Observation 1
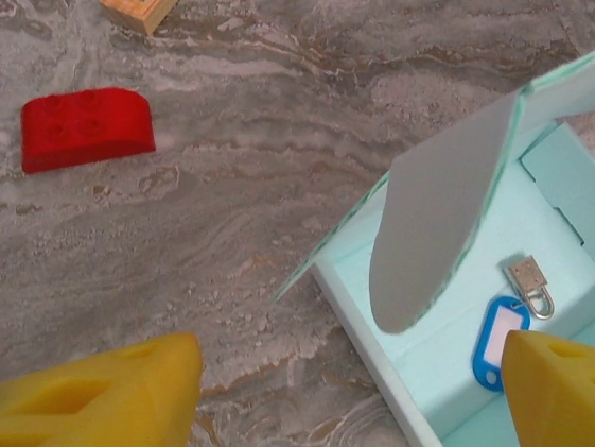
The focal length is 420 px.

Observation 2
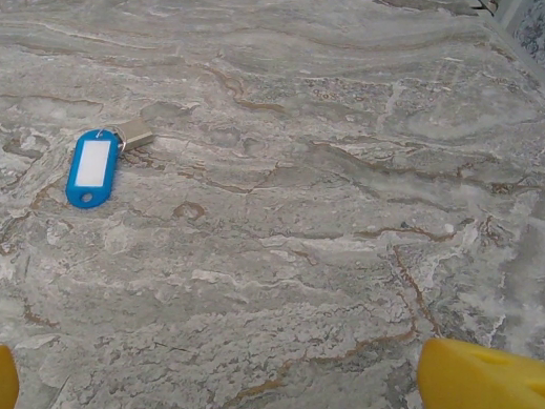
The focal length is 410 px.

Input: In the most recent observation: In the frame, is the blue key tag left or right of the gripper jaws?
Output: left
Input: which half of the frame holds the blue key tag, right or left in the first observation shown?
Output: right
